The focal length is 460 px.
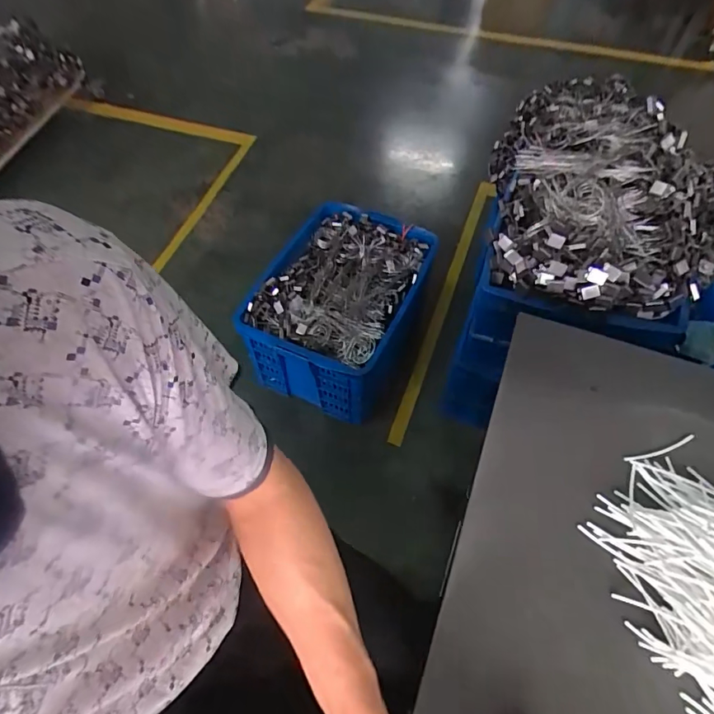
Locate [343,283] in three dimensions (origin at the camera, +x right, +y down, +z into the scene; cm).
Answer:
(-4.5, -24.6, 154.9)

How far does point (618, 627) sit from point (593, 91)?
157.8cm

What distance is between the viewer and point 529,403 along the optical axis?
2.367 ft

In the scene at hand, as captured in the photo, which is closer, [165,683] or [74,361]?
[74,361]

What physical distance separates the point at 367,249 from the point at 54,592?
1421 mm

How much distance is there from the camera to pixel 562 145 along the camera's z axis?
1.115m

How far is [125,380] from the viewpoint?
258 mm

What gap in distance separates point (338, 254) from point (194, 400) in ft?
4.437

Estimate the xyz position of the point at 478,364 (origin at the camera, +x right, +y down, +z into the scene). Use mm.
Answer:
(333, 21, 1272)

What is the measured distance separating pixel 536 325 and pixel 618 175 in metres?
0.494

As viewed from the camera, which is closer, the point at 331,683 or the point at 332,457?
the point at 331,683

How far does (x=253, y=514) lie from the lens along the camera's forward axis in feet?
1.400

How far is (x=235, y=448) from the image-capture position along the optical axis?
1.209 ft

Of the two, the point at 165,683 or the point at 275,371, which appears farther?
the point at 275,371

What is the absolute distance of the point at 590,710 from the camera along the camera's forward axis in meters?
0.521

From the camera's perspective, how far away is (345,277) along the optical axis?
1613mm

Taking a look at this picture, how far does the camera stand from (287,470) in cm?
44.4

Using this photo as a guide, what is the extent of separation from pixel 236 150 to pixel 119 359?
7.936ft

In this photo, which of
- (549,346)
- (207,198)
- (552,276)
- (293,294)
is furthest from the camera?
(207,198)

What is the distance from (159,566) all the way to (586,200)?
3.579ft

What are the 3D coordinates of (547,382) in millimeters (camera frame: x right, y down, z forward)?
(306, 42, 745)

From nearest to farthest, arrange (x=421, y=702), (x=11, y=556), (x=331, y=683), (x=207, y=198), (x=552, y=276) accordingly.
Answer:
(x=11, y=556)
(x=331, y=683)
(x=421, y=702)
(x=552, y=276)
(x=207, y=198)

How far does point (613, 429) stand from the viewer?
0.702m
